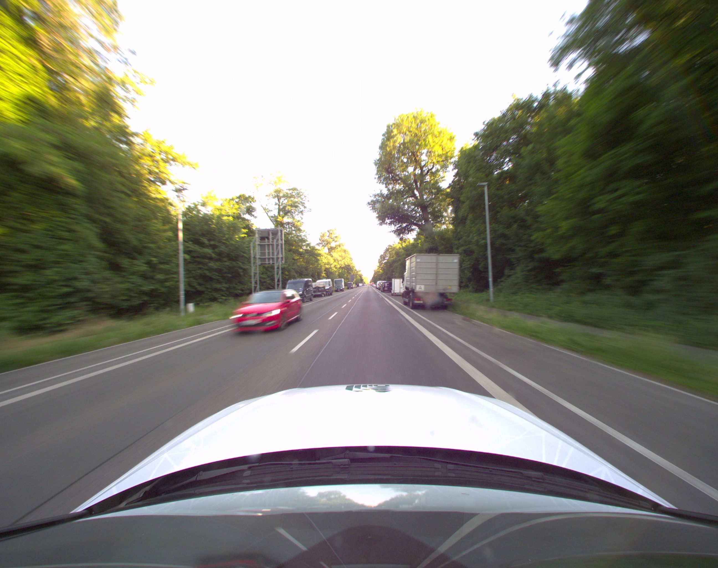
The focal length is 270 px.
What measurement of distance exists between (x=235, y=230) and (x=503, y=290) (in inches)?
896

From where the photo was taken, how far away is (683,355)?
4.82 m

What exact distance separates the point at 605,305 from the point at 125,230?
24.4m

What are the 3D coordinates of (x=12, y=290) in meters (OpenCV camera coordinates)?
(-14.59, 0.34, 11.16)

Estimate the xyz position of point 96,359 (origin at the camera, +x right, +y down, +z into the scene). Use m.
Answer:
(-6.59, 1.88, 6.61)

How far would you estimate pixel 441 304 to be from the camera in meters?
15.4

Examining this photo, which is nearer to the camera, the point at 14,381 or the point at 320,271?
the point at 14,381

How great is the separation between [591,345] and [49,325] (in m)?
19.0

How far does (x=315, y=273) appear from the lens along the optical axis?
6822 cm

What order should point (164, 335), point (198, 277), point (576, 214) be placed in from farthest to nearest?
point (198, 277)
point (576, 214)
point (164, 335)

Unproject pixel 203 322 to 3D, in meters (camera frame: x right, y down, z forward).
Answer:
(-7.99, 1.97, 13.36)

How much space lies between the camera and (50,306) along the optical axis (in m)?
11.6

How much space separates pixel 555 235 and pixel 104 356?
1705cm

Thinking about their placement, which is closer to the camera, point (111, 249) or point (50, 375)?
point (50, 375)

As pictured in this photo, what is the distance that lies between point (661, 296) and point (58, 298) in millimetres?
22262

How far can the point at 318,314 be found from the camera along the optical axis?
14.3 m

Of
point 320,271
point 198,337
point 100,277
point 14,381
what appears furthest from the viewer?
point 320,271

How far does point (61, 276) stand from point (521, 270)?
24.2 m

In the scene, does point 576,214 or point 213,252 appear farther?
point 213,252

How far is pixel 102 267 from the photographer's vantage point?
12967 millimetres

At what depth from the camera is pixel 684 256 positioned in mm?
8096

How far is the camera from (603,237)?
13.0 metres

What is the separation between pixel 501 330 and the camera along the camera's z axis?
29.3 ft
